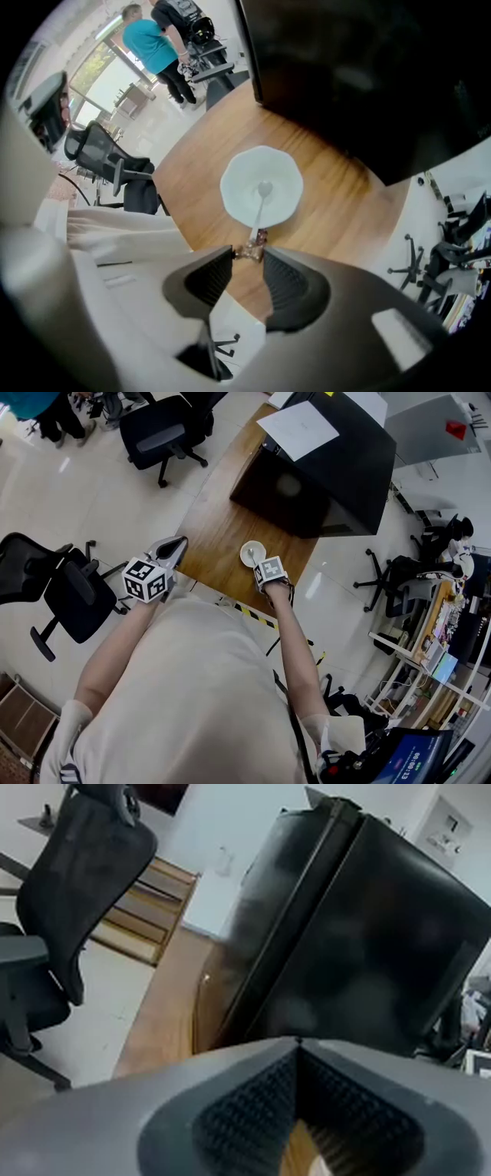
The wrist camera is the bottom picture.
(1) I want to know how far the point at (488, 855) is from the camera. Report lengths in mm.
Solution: 1726
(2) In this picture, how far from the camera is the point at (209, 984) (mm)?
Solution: 563
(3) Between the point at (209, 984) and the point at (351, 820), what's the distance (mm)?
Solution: 396
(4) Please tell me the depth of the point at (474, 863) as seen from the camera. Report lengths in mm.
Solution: 1752
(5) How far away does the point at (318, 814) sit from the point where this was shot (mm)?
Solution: 315
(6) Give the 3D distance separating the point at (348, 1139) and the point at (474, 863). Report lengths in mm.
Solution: 2698
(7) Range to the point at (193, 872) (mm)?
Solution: 1845
